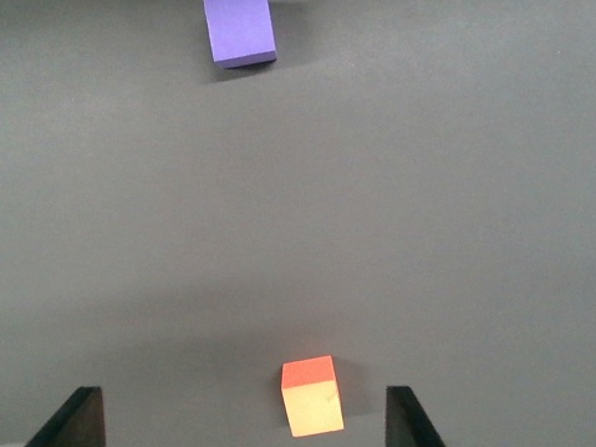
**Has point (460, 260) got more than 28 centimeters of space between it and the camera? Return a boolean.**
True

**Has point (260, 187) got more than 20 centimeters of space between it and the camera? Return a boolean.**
True

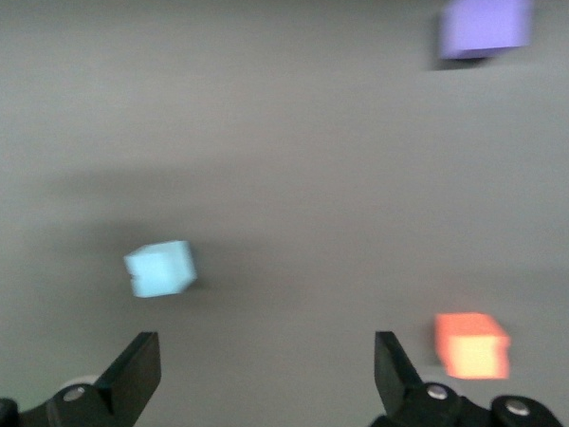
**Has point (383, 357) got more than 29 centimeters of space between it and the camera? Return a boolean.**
False

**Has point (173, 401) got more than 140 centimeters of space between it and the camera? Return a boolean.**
False

